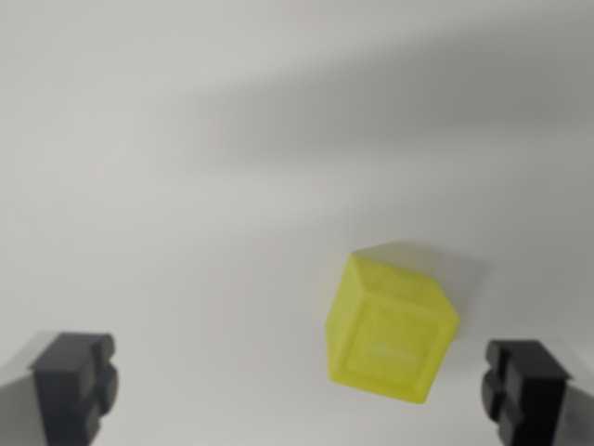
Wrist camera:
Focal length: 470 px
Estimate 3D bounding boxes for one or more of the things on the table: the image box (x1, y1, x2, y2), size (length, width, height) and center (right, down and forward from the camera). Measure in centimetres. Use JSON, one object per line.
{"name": "yellow cube", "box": [326, 255, 458, 403], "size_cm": [5.8, 5.7, 5.4], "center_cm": [5.0, 5.7, 27.2]}

